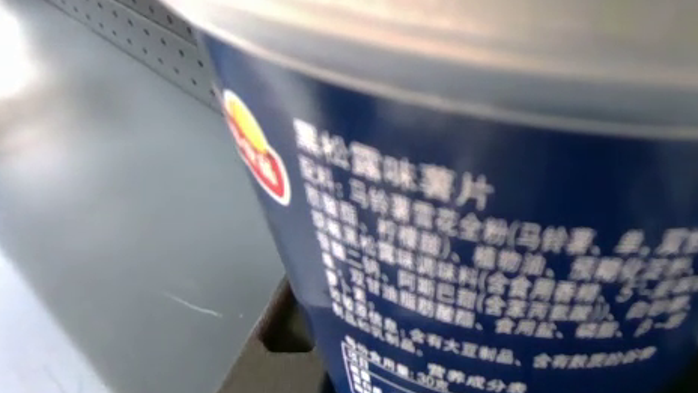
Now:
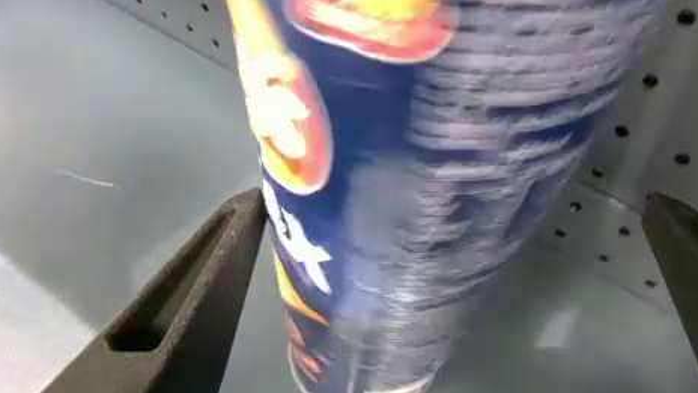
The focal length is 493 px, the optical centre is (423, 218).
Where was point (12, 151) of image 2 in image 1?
[128, 272]
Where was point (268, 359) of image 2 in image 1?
out of view
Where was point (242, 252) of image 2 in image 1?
on the gripper
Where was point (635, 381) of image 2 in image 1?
out of view
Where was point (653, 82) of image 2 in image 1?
out of view
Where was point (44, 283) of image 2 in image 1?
out of view
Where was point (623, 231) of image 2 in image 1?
out of view
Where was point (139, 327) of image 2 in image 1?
on the gripper
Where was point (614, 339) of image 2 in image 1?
out of view
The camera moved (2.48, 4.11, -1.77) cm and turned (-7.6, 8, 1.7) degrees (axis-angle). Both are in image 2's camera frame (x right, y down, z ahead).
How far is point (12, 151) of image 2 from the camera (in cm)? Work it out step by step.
In image 1: (128, 272)
Lens distortion: small
Corrected for the turn = (128, 272) rotated by (7.6, -8, -1.7) degrees = (29, 219)
Disparity in y = 219 - 151 = 68 px
Pixels from centre = 219 - 218 = 1 px
Depth = (focal length * move down - pixels from centre * move ahead) / disparity = (493 * 4.11 - 1 * (-1.77)) / 68 = (2026.23 - (-1.77)) / 68 = 2028 / 68 = 29.8 cm
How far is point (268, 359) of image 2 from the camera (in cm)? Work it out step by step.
In image 1: out of view, so can't triangulate
Estimated depth ~ 23.4 cm
